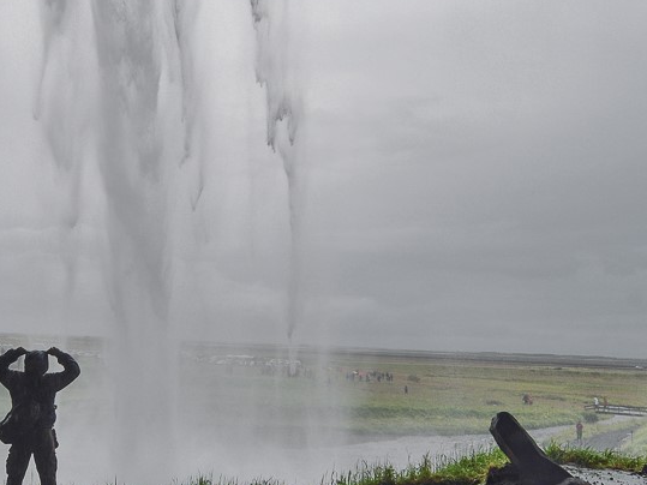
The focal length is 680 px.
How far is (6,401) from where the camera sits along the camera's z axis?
159ft

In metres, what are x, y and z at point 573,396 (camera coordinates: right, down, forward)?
(27.76, 17.37, 85.77)

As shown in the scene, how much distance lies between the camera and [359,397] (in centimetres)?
6574

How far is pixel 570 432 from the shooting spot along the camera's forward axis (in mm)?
49061

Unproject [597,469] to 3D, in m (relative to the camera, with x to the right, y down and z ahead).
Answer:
(5.94, 5.04, 16.94)

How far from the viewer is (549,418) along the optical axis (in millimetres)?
59497

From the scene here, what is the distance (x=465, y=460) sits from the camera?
16.3m

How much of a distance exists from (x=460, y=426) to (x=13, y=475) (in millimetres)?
43330

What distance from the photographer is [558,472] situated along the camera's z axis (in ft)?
45.7

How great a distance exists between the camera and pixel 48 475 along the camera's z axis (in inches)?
437

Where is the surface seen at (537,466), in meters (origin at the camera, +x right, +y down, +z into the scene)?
(3.84, 4.14, 13.93)

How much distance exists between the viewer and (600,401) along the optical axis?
7590cm

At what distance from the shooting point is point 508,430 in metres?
14.1
